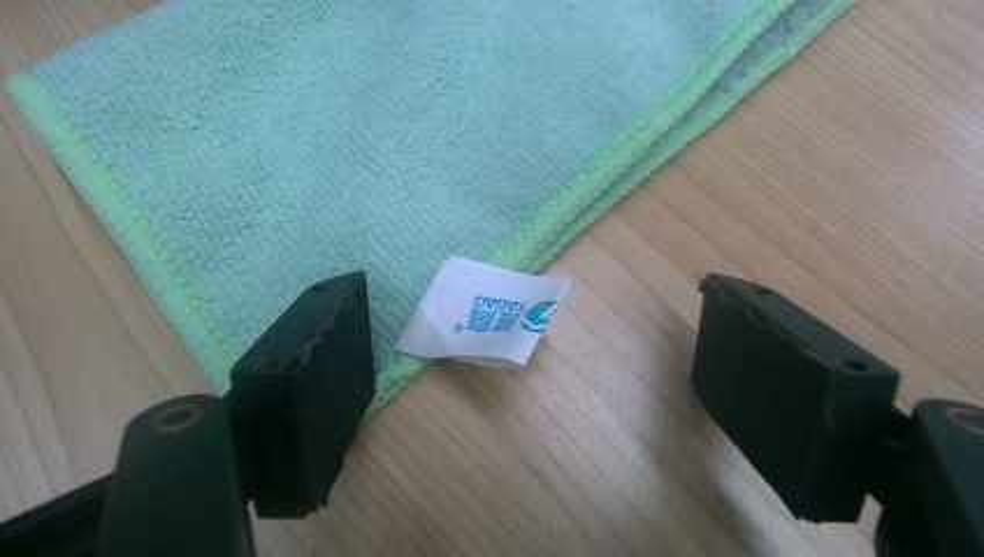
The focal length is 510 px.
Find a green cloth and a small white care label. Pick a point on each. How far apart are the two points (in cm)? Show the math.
Green cloth: at (295, 142), depth ≈ 12.5 cm
Small white care label: at (486, 307), depth ≈ 9.8 cm
Offset in the image plane ≈ 6.2 cm
Depth offset = 12.5 - 9.8 = 2.7 cm
Total distance = √(offset in the image plane² + depth offset²) = √(6.2² + 2.7²) = 6.8 cm
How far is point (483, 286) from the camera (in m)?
0.10
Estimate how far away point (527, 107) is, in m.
0.13
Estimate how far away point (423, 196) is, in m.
0.12
